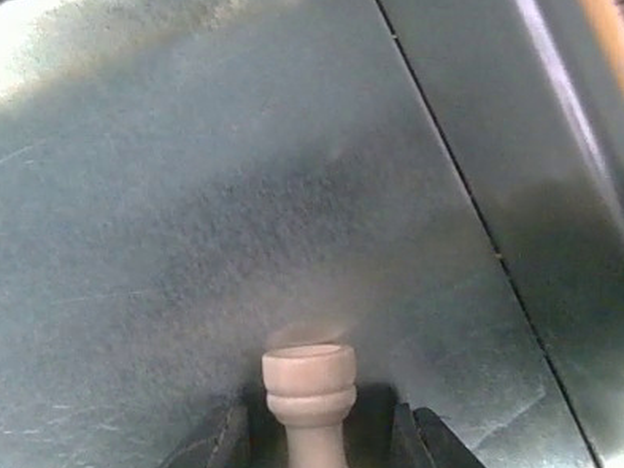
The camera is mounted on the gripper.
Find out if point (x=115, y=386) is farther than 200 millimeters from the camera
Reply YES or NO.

NO

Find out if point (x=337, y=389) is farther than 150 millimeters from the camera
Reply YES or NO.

NO

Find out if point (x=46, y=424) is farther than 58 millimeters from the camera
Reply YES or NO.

YES

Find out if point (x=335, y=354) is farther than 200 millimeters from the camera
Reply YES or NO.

NO

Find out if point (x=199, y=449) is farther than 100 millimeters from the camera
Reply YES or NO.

NO

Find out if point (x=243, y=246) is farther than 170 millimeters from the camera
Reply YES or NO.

NO

